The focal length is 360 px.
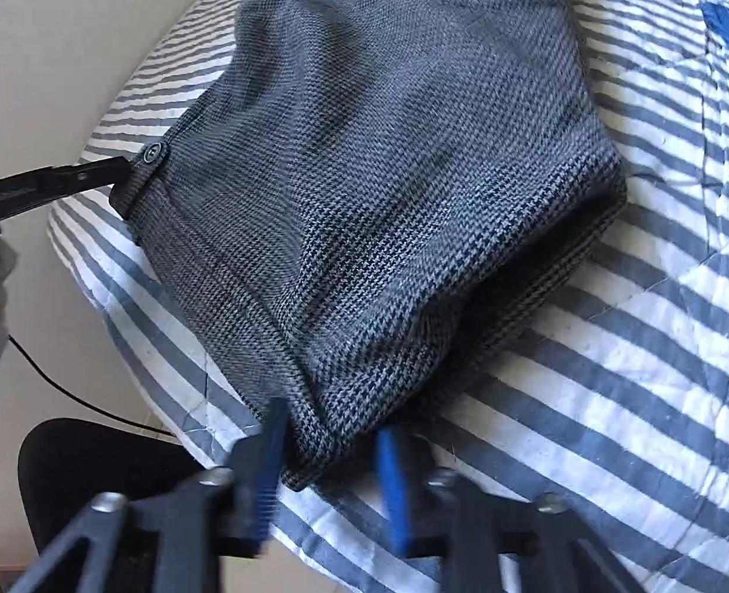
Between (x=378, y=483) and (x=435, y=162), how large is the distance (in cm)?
11.0

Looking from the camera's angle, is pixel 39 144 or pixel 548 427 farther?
pixel 39 144

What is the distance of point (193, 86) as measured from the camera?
0.912 ft

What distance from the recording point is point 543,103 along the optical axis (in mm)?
97

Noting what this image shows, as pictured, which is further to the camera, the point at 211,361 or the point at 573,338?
the point at 211,361

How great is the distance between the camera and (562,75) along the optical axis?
96mm

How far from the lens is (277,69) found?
172 mm

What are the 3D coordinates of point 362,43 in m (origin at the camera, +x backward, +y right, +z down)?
(-0.147, 0.002, -0.122)

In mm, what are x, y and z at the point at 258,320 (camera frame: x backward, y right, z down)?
(-125, -37, 8)

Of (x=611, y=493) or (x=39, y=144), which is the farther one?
(x=39, y=144)

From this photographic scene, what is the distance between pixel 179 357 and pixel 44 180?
119 mm

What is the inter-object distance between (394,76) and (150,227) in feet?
0.464

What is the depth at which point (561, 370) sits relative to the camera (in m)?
0.106

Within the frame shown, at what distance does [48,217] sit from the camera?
1.289 feet

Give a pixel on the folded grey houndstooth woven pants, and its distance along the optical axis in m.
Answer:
(386,171), 0.121 m

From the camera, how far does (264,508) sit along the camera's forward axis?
0.070 metres

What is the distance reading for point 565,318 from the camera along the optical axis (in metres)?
0.110

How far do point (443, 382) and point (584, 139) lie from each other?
0.295 ft
